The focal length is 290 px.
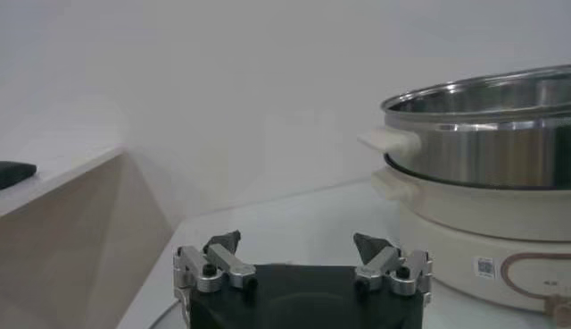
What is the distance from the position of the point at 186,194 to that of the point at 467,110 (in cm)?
60.1

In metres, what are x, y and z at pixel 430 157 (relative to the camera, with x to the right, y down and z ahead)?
(0.155, -0.009, 0.315)

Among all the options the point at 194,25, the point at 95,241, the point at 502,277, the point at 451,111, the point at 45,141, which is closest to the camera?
the point at 502,277

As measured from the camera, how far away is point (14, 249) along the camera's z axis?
0.72 m

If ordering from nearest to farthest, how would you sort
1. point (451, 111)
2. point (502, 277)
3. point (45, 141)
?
1. point (502, 277)
2. point (451, 111)
3. point (45, 141)

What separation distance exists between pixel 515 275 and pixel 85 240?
857mm

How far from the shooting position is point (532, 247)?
0.28m

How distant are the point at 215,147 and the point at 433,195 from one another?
1.577 ft

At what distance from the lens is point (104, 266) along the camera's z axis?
752 millimetres

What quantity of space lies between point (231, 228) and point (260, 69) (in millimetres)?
342

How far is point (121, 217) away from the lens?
28.07 inches

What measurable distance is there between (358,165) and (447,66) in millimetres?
295

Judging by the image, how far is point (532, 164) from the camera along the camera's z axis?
0.841 feet

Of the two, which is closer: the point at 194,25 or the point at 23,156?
the point at 194,25

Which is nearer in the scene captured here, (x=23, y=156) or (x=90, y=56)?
(x=90, y=56)

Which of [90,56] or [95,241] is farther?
[95,241]

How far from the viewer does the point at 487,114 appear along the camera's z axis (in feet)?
0.87

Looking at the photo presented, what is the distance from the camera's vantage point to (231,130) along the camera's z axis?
662mm

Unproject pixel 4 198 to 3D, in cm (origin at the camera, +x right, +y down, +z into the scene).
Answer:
(-37.9, 4.3, 39.0)

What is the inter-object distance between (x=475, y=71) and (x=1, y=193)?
90.3 centimetres

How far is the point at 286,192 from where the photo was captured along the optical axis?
71.5cm

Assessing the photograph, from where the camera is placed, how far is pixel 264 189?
71.0cm

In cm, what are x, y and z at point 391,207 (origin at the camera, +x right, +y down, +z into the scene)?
(20.3, 8.1, 56.9)
